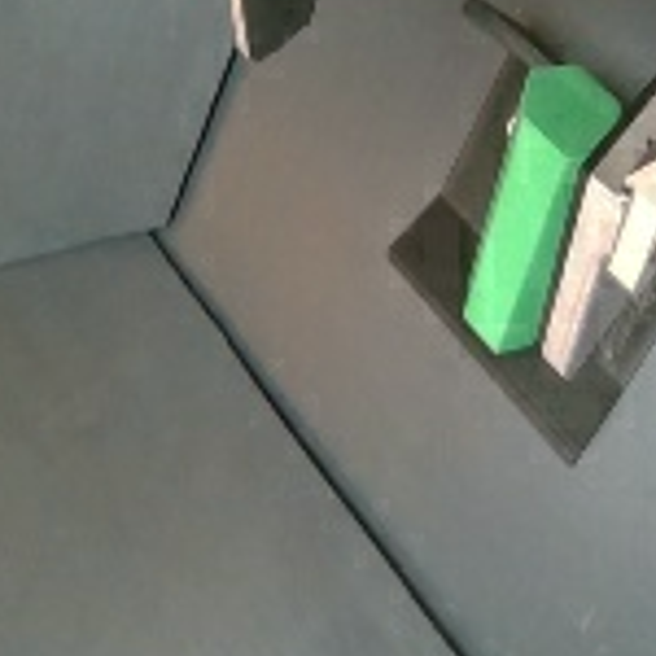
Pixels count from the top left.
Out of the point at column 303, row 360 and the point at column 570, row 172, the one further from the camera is the point at column 303, row 360.
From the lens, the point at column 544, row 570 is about 35.5 cm away.
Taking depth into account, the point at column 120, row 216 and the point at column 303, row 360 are 15.3 cm apart.
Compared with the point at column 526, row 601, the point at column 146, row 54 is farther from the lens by 6.4 cm.
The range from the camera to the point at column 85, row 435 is 44.1 cm.
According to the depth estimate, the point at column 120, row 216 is 47.5 cm from the camera.
